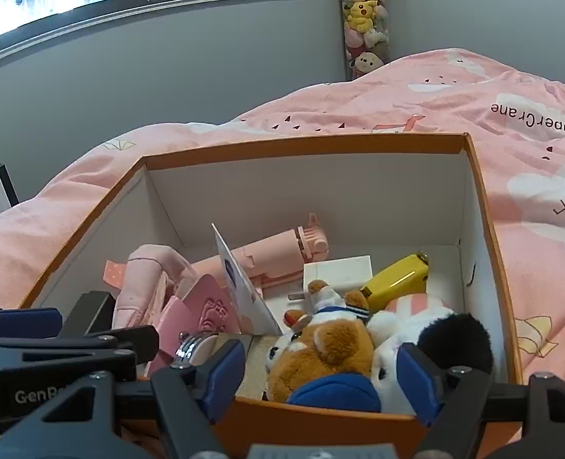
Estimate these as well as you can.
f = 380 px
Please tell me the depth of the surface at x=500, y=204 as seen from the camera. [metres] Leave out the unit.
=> 0.35
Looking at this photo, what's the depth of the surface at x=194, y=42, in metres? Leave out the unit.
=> 1.53
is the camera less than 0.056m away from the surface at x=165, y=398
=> No
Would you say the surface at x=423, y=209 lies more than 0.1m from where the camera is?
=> Yes
